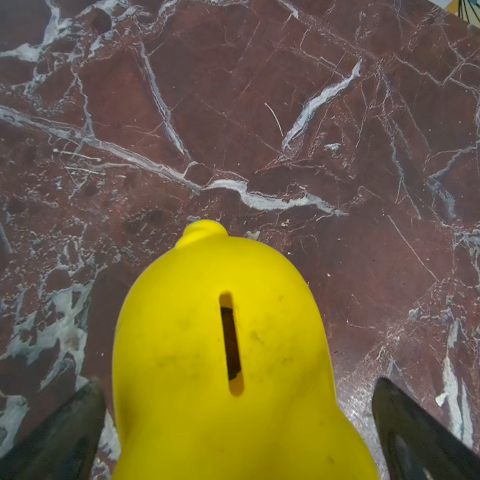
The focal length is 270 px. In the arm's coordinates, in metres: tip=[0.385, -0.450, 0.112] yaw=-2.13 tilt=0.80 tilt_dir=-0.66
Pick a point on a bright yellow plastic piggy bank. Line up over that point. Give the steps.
Bright yellow plastic piggy bank: at (226, 408)
Where the gripper would land: (237, 390)
Gap right in the image ≈ -0.004 m
Gap up in the image ≈ -0.004 m
Image right, in the arm's axes = (cos(yaw), sin(yaw)) = (cos(-2.13), sin(-2.13)) = (-0.531, -0.848)
Image up, in the arm's axes = (-sin(yaw), cos(yaw)) = (0.848, -0.531)
Move = gap right * image right + gap up * image up = -0.004 * (-0.531, -0.848) + (-0.004) * (0.848, -0.531) = (-0.001, 0.006) m
Target = tip + move = (0.385, -0.450) + (-0.001, 0.006) = (0.384, -0.444) m
Length of the move = sqrt((-0.001)^2 + 0.006^2) = 0.006 m
Lined up already (within 0.02 m)? 0.006 < 0.02, so yes
